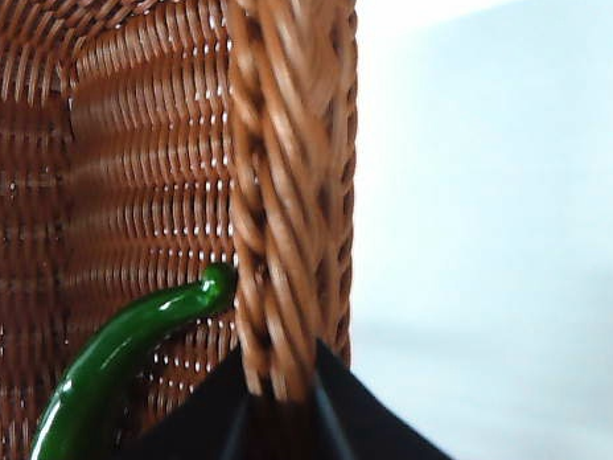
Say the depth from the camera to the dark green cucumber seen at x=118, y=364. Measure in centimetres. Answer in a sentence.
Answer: The dark green cucumber seen at x=118, y=364 is at a depth of 18.5 cm.
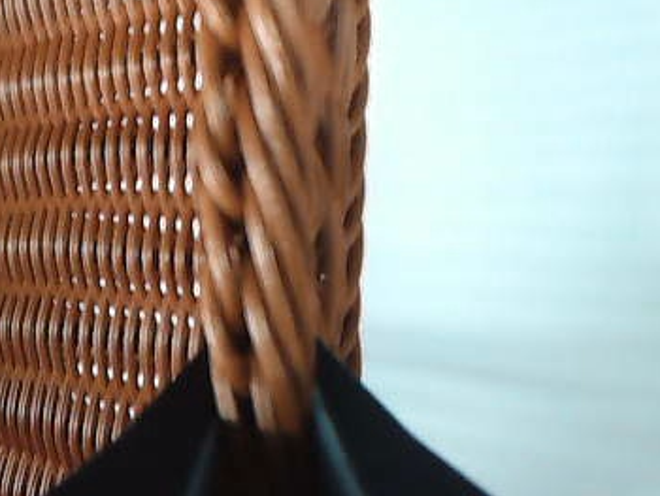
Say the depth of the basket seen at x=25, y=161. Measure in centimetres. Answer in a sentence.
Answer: The basket seen at x=25, y=161 is at a depth of 22.2 cm.
